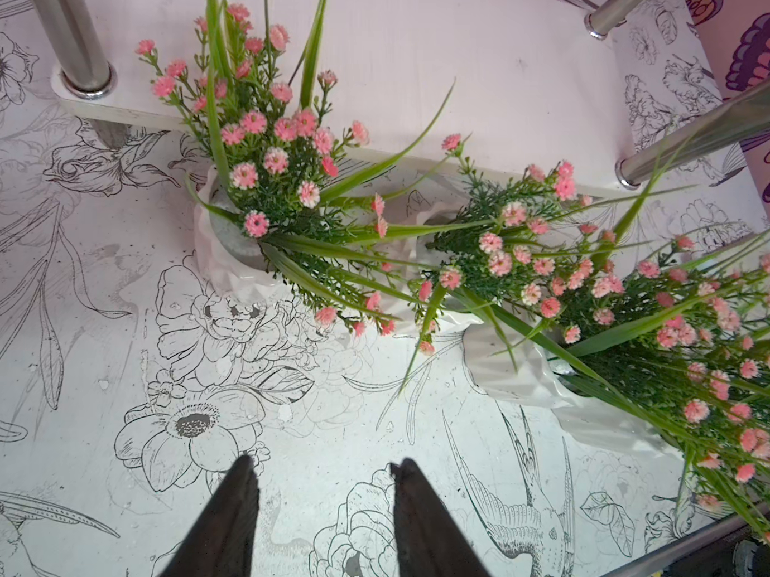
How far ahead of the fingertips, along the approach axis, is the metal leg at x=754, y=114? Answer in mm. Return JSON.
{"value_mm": 228}
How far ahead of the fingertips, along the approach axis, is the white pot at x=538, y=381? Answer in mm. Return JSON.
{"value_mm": 147}
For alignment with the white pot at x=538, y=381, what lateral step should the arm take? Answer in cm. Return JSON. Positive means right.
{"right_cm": 15}
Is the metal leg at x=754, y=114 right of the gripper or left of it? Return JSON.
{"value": "right"}
